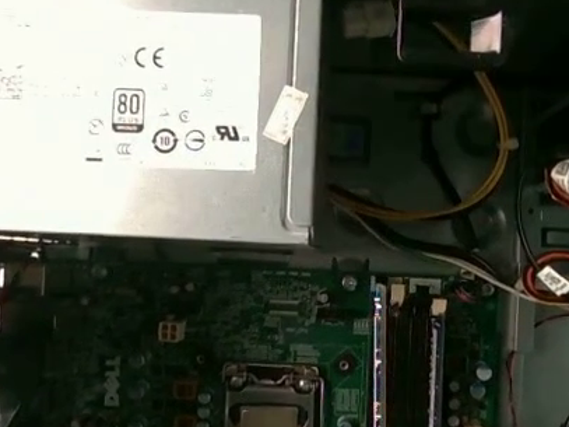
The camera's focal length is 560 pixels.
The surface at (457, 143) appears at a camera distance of 298mm.
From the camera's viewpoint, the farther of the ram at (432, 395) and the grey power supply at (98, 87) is the ram.
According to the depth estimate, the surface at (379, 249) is 295mm from the camera.
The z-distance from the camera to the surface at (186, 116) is 157mm.
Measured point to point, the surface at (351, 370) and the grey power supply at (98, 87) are 189mm apart.
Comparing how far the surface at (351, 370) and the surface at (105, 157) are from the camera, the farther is the surface at (351, 370).
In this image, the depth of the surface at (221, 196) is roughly 154mm.
